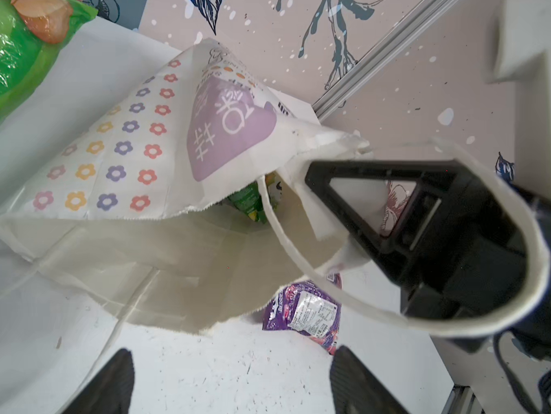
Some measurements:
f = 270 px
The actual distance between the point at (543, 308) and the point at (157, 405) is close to 10 inches.
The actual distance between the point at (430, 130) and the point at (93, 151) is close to 28 inches.
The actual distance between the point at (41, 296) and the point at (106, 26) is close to 15 inches.
